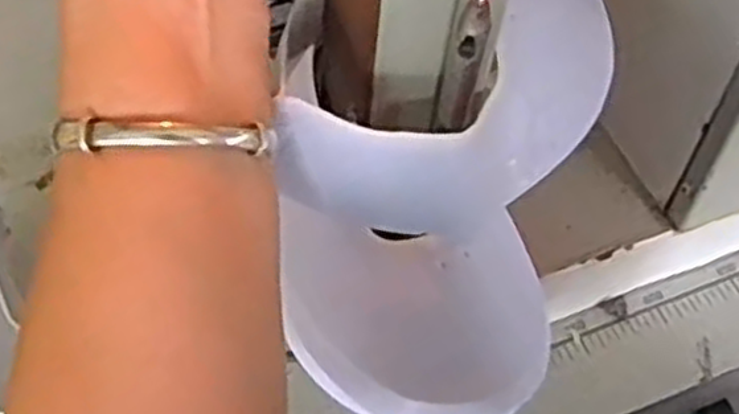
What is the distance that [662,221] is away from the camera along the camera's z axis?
0.483 m

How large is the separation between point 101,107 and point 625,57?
29.8 centimetres

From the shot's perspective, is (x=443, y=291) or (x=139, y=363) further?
(x=443, y=291)

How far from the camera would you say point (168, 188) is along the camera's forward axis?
25.2 centimetres

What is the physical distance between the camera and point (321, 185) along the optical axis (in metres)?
0.325

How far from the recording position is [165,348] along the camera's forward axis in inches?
9.75

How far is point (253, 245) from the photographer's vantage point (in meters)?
0.262

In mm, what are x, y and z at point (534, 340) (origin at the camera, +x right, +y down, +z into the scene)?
(74, 60, 419)

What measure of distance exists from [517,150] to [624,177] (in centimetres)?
15.5

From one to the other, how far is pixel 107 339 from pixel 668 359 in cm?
34.6

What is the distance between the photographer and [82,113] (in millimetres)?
254

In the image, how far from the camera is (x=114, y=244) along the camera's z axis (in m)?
0.248

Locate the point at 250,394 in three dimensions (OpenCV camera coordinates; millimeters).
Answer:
(-32, 51, 259)

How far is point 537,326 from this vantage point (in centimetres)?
42.4

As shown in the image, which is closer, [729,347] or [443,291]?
[443,291]

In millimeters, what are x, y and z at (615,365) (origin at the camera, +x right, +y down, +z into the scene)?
(131, 85, 499)

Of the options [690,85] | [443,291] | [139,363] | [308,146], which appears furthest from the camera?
[690,85]

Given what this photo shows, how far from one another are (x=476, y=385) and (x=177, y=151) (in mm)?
194

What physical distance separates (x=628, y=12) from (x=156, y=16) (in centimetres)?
27.8

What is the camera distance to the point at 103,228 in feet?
0.814

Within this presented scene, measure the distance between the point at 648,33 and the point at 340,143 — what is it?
21.0cm

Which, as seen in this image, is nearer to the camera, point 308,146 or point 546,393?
point 308,146

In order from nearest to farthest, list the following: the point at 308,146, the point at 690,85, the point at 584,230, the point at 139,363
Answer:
the point at 139,363 → the point at 308,146 → the point at 690,85 → the point at 584,230
